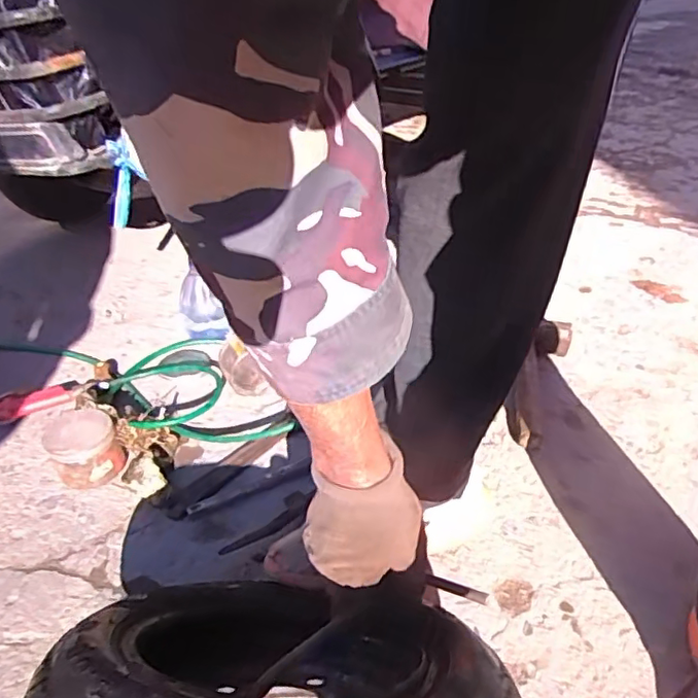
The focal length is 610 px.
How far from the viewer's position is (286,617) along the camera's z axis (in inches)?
20.30

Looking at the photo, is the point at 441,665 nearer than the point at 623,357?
Yes

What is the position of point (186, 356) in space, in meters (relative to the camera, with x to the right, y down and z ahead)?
(-0.265, 0.016, 0.991)

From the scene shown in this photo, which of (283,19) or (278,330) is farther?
(278,330)

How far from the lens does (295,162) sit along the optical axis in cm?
28.5

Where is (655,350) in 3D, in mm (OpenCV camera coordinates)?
(500, 7, 1010)

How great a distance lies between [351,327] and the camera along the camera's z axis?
1.138ft

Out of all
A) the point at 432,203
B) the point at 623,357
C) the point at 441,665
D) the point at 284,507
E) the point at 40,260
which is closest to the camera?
the point at 441,665

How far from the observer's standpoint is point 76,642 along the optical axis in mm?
370

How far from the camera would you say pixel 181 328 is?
1.102 metres

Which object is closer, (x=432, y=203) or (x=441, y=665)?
(x=441, y=665)

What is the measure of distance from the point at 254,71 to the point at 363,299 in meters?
0.130

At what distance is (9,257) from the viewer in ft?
4.376

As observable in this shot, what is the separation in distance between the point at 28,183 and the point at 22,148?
2.112 feet

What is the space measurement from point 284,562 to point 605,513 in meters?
0.395

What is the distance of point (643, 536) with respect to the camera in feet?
2.208

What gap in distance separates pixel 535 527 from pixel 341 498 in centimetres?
35.3

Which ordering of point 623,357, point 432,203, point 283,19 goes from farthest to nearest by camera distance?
point 623,357 > point 432,203 > point 283,19

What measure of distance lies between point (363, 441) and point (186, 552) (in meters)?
0.355

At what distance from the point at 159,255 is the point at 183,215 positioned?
1041mm

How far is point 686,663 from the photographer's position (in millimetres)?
538

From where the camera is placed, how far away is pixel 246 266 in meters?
0.314

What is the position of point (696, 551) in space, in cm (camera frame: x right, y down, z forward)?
(38.0, 22.2, 65.0)
